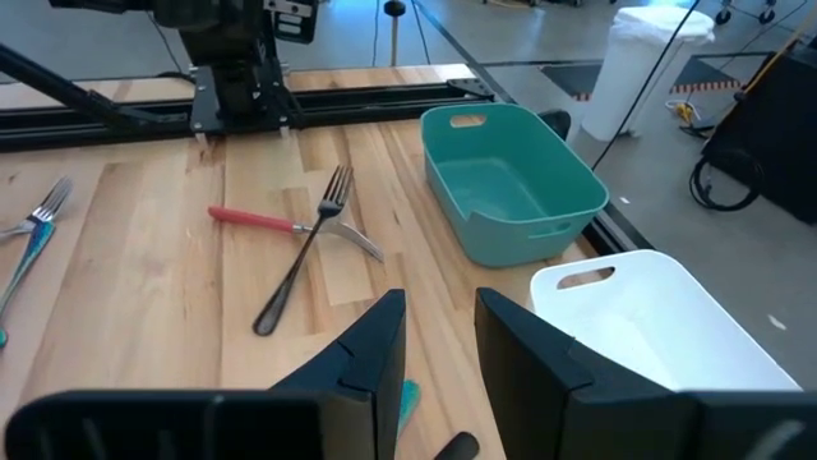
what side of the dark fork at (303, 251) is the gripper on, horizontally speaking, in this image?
right

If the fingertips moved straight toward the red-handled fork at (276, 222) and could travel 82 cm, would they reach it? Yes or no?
yes

